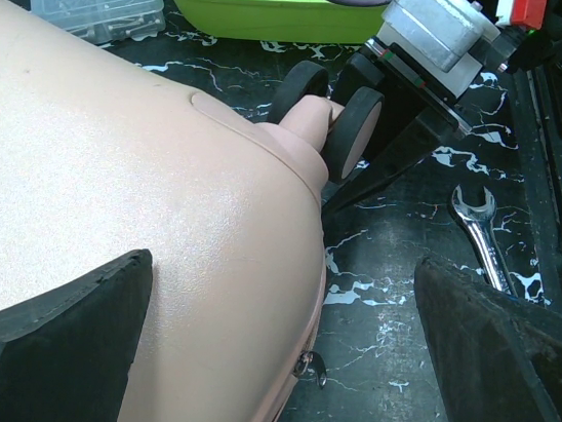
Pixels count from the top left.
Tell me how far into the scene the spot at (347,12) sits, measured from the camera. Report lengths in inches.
I'd estimate 17 inches.

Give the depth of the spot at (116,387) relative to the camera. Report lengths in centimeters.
Its depth is about 12 centimeters.

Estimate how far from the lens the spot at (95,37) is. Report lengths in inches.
Maybe 19 inches.

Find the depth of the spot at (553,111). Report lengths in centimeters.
That's 47 centimeters.

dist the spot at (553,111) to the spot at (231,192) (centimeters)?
The distance is about 44 centimeters.

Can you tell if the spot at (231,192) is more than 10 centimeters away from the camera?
Yes

